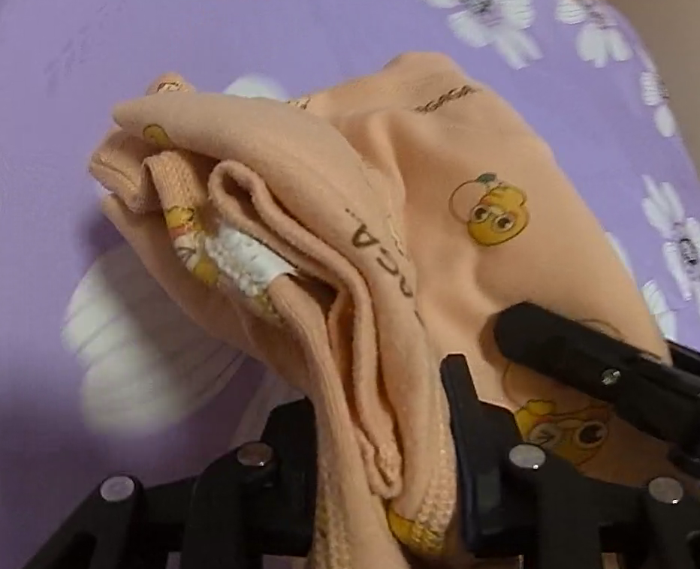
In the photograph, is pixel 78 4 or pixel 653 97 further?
pixel 653 97

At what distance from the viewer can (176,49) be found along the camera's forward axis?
245mm

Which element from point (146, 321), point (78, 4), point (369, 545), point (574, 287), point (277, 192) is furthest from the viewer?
point (78, 4)

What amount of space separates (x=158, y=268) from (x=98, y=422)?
6.9 centimetres

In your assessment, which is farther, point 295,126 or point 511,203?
point 511,203

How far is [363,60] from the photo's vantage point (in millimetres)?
330

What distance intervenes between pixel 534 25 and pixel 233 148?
0.683 metres

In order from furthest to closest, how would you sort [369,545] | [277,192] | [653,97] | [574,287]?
[653,97], [574,287], [277,192], [369,545]

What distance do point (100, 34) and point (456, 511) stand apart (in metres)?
0.295

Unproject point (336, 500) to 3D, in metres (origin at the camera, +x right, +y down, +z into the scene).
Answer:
(-0.003, 0.038, 0.075)

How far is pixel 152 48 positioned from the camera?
236mm

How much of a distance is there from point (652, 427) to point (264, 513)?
0.307 feet

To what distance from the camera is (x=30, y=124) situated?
178 mm

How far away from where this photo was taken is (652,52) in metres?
1.121

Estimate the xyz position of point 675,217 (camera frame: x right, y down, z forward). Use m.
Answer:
(0.482, -0.094, 0.556)

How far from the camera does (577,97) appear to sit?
1.814 ft

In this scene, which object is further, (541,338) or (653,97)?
(653,97)

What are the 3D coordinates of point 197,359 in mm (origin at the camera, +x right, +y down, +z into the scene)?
(-61, 31, 176)

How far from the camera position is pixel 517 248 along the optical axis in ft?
0.481

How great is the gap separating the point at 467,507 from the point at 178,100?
11.5 centimetres

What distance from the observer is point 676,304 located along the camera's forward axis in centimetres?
42.4

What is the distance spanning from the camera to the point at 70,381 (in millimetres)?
148

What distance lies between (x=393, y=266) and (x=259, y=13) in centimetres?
29.7
